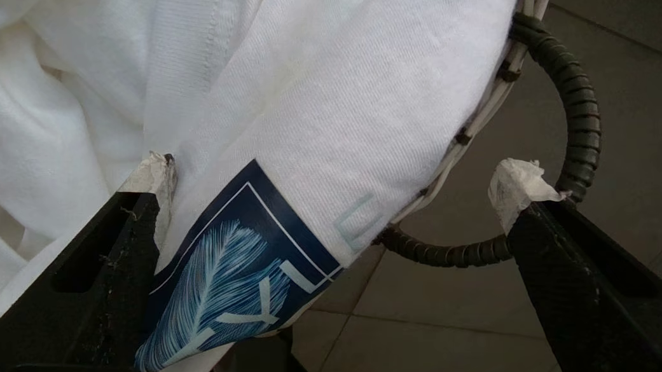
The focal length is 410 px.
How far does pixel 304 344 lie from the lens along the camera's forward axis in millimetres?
781

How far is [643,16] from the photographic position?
1.850ft

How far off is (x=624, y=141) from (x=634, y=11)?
20.6cm

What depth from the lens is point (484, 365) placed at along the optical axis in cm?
94.1

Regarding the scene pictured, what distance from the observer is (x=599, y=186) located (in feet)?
2.393

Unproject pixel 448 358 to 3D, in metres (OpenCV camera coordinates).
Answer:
(0.249, 0.372, 0.896)

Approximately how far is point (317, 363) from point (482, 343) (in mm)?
355

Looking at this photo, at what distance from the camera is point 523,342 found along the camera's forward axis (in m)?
0.914

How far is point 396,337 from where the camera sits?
0.819 m

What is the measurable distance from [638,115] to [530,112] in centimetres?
18.8

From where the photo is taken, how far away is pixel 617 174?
72.1 centimetres

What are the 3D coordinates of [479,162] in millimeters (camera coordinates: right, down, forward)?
(224, -35, 640)

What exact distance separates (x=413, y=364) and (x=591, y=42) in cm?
68.2

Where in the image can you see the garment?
[339, 82]

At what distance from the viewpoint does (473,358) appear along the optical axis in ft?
3.014
